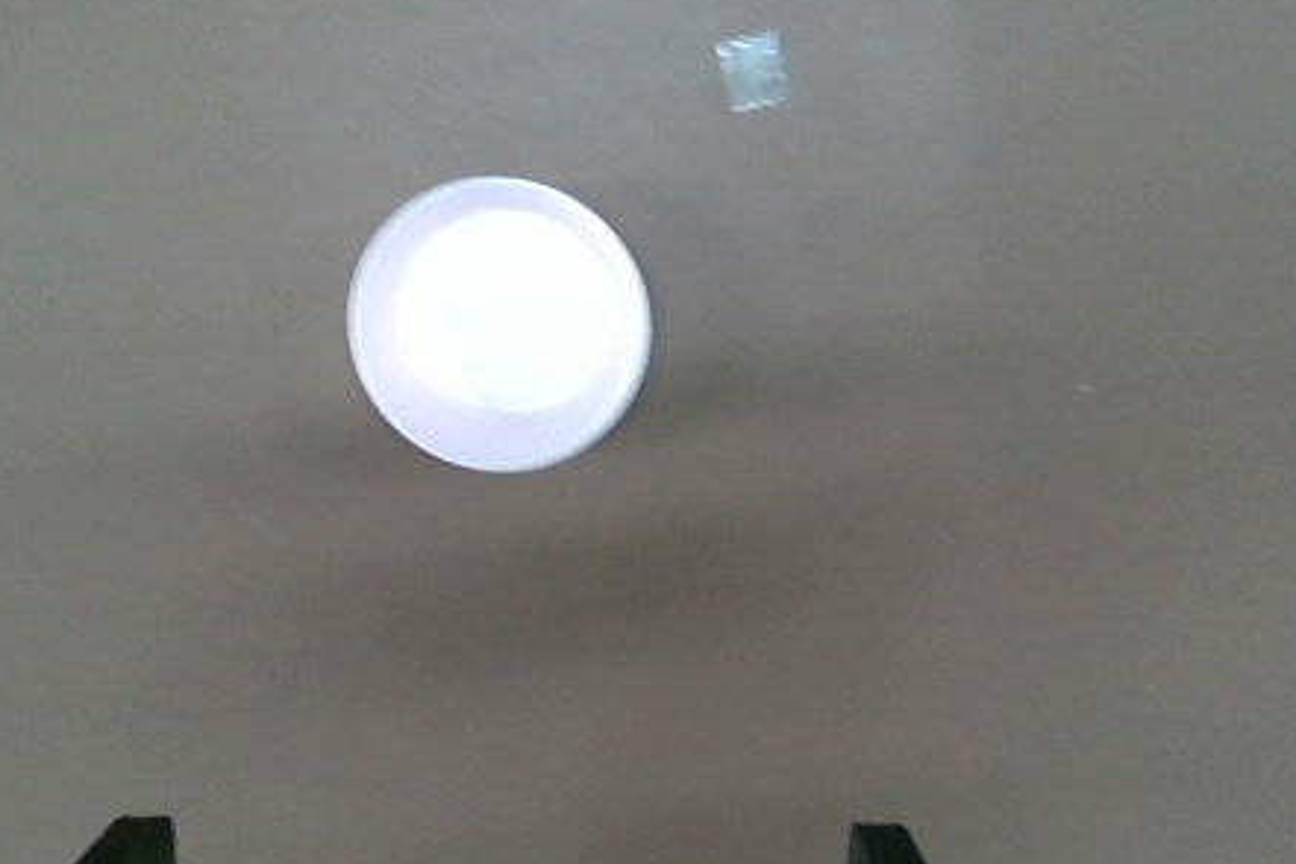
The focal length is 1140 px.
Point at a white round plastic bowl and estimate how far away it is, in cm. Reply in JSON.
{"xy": [498, 301], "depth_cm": 49.6}
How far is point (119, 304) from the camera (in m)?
0.50
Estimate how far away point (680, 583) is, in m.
0.52
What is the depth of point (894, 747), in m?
0.54
